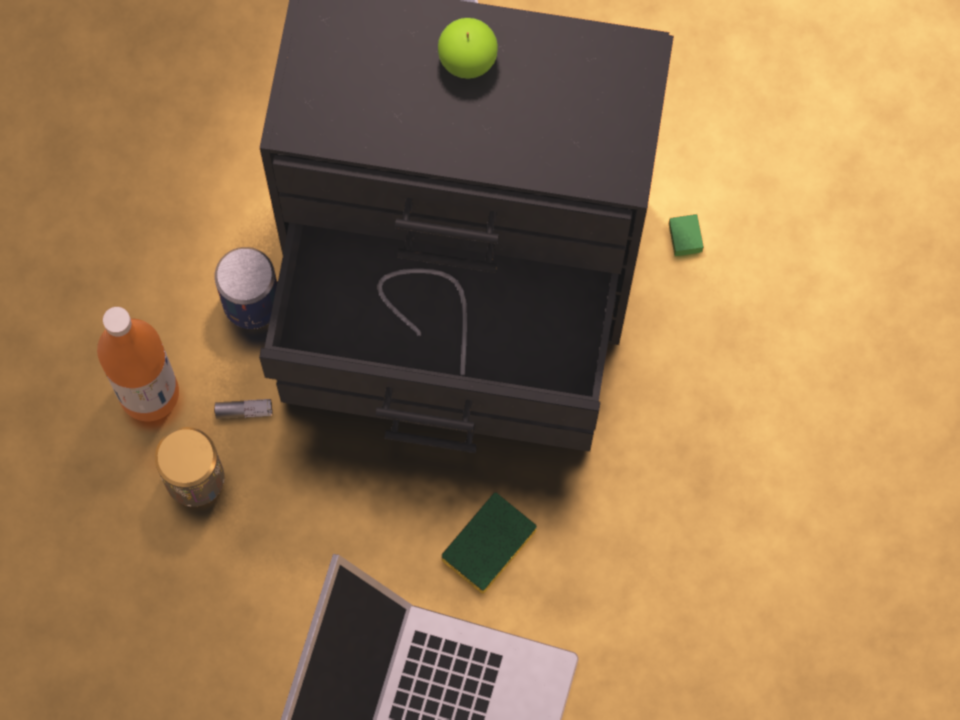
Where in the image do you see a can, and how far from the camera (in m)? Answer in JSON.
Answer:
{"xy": [189, 466], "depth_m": 2.943}

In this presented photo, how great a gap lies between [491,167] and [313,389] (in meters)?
0.475

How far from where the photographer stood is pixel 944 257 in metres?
3.141

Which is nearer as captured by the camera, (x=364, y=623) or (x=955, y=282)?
(x=364, y=623)

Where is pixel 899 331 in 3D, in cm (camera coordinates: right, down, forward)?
(52.9, -3.6, 311.2)

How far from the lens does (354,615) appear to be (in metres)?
2.880

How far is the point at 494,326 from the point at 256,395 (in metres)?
0.362

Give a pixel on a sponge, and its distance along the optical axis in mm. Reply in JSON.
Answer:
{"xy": [488, 542], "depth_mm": 3004}

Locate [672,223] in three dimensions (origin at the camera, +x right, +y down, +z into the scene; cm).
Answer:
(24.4, -17.3, 313.0)

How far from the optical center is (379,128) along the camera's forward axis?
265.0 centimetres

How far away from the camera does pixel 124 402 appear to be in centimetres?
301.0

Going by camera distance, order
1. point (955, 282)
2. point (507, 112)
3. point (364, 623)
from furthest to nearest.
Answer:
point (955, 282) > point (364, 623) > point (507, 112)

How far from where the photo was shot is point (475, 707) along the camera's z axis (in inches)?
116.55

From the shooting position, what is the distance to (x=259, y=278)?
3.011 m

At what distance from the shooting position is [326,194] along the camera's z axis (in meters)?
2.714

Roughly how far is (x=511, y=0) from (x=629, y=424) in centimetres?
59.4

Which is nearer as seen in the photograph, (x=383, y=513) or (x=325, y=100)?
(x=325, y=100)

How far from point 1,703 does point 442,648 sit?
21.06 inches

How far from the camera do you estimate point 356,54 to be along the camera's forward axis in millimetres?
2674
